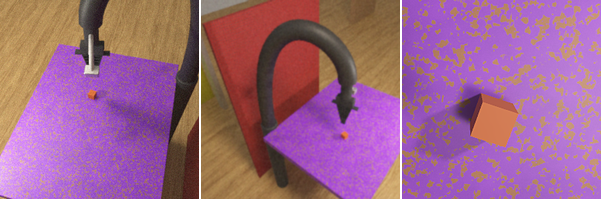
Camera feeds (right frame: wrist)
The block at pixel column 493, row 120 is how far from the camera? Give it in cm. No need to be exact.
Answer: Close to 21 cm.
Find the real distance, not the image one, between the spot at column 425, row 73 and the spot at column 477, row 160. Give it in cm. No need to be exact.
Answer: Around 8 cm.
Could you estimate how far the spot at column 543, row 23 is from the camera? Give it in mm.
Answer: I'd say 224 mm.
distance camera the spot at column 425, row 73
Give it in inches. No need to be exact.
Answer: Roughly 9 in from the viewpoint.
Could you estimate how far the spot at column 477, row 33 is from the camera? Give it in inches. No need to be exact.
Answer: I'd say 9 in.
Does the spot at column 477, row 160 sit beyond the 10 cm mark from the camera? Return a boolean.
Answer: True
